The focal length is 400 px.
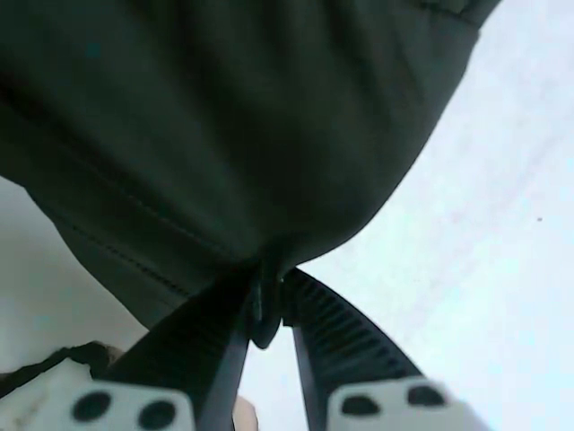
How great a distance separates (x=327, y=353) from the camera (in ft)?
0.298

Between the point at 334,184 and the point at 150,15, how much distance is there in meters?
0.071

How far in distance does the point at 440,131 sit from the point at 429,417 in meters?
0.082

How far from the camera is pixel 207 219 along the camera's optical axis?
0.136m

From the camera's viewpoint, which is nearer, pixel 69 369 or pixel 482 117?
pixel 482 117

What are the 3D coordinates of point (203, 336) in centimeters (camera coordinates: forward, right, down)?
(9.6, -2.2, 2.8)

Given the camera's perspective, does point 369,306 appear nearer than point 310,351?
No

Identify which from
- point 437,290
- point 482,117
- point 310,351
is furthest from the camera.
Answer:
point 437,290

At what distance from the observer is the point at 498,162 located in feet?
0.409

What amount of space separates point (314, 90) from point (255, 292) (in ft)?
0.205

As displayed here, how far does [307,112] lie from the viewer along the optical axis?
121 millimetres

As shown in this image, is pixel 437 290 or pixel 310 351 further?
pixel 437 290

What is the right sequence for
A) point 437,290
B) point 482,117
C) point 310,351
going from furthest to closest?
point 437,290, point 482,117, point 310,351

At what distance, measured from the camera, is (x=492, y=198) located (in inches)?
5.10

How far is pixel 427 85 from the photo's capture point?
11.5 centimetres

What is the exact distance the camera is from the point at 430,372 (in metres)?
0.160

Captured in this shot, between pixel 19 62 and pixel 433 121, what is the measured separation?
12.3 cm

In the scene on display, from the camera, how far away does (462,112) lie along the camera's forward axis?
11.9cm

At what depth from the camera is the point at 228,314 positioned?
0.106 m

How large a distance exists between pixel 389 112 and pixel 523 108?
39 millimetres

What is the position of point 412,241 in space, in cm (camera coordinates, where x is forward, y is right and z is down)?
(13.7, 3.9, 0.9)

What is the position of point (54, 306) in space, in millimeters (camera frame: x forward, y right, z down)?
(153, -91, 34)

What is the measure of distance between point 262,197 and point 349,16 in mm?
59
